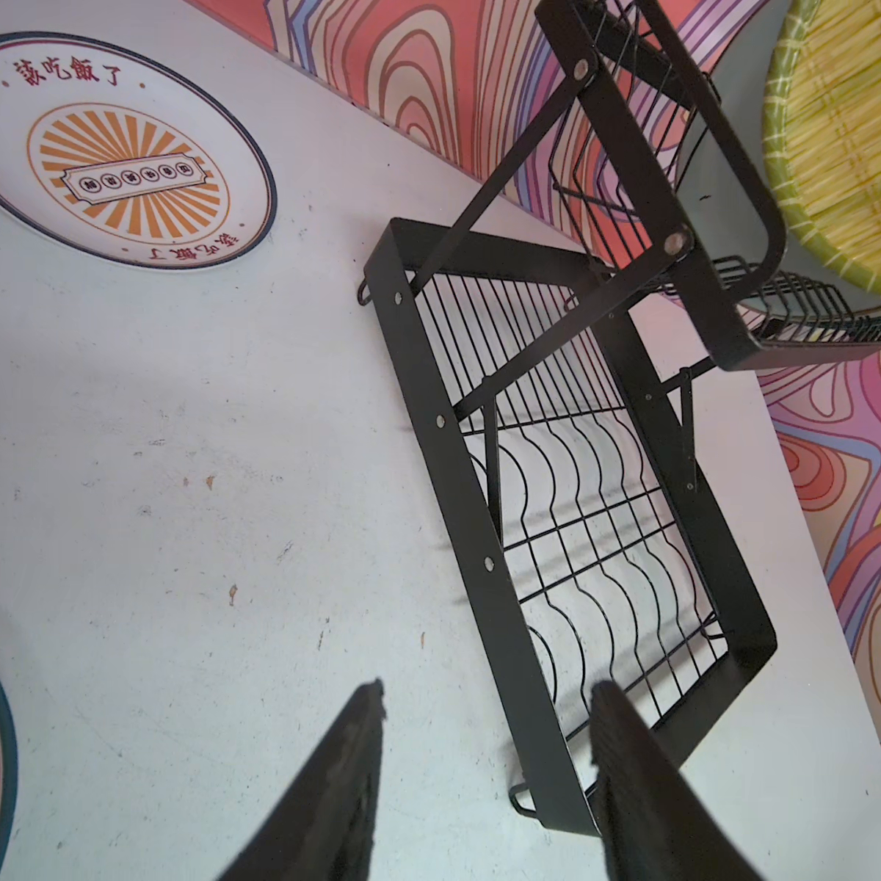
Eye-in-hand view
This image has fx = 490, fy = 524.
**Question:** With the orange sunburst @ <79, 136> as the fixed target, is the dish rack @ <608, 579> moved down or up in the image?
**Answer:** up

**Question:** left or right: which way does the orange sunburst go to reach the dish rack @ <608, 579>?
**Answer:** right

